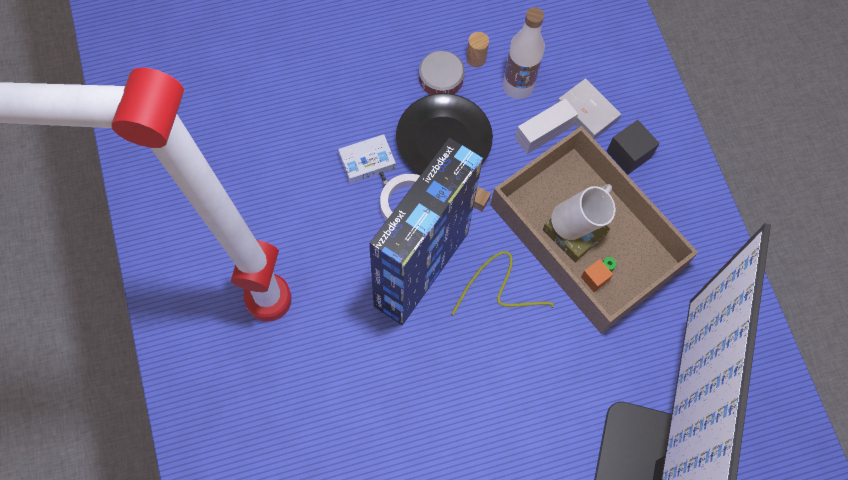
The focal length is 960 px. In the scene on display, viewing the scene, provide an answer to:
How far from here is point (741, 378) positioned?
3.871 ft

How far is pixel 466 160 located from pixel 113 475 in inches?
52.35

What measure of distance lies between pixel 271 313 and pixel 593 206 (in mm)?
574

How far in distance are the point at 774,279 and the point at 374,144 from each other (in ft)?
4.137

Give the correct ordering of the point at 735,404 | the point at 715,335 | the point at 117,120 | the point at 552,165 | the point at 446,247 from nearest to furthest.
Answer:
the point at 117,120
the point at 735,404
the point at 715,335
the point at 446,247
the point at 552,165

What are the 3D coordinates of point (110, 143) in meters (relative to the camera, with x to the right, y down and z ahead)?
(-0.568, -0.175, 1.749)

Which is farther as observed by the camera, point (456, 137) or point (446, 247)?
point (456, 137)

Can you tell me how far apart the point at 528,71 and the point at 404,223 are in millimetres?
484

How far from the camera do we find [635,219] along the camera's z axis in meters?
1.722

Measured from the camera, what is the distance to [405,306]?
155.7 cm

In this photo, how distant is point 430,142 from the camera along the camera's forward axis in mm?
1763

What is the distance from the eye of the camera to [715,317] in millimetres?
1373

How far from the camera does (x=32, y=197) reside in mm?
2494

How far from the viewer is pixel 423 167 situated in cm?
173.3

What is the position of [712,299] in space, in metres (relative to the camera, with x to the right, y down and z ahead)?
(0.423, 0.087, 1.415)

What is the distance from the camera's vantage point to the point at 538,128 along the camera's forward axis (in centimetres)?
172.9

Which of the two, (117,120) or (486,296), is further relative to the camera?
(486,296)
